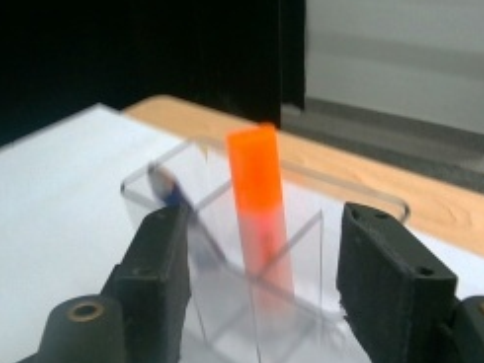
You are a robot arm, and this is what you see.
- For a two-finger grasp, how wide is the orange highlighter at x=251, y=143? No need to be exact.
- 2 centimetres
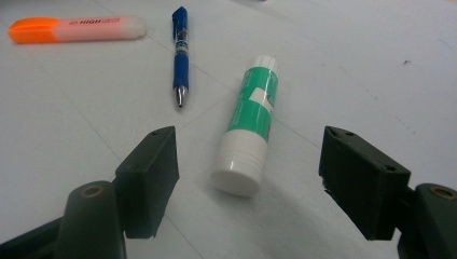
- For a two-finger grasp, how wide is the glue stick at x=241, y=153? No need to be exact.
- 2 centimetres
